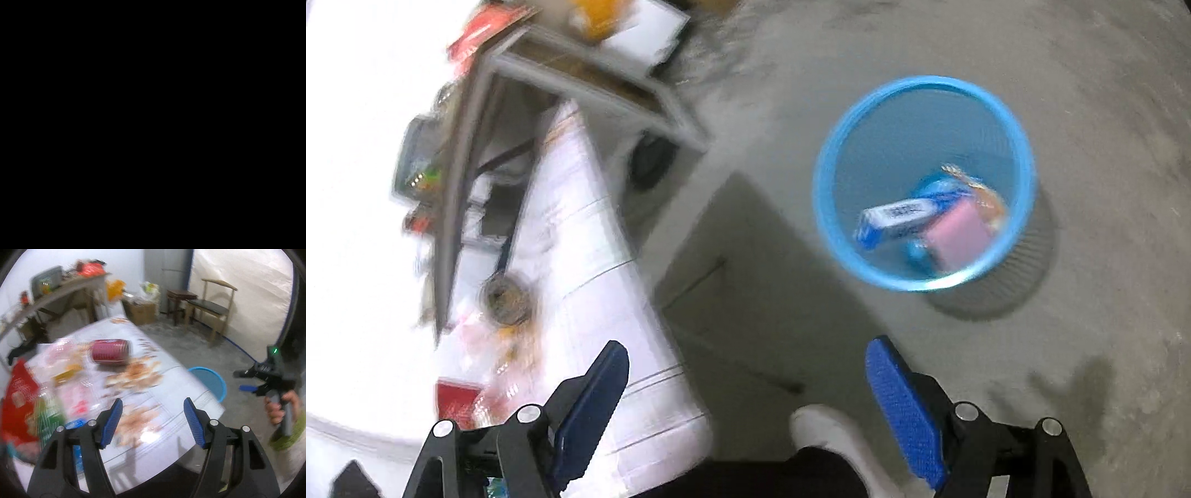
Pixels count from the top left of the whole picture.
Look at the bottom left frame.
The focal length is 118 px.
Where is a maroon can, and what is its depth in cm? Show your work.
Location: (111, 352)
Edge pixels: (109, 339), (109, 365)
Size in pixels = 365 - 339 = 26 px
Actual size ≈ 6.0 cm
Depth = focal length × actual size / size in pixels = 118 × 6.0 / 26 = 27.2 cm
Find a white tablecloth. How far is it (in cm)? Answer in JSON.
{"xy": [168, 421], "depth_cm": 19.5}
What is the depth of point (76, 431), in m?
0.06
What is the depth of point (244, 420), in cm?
60.8
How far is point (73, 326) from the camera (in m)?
1.01
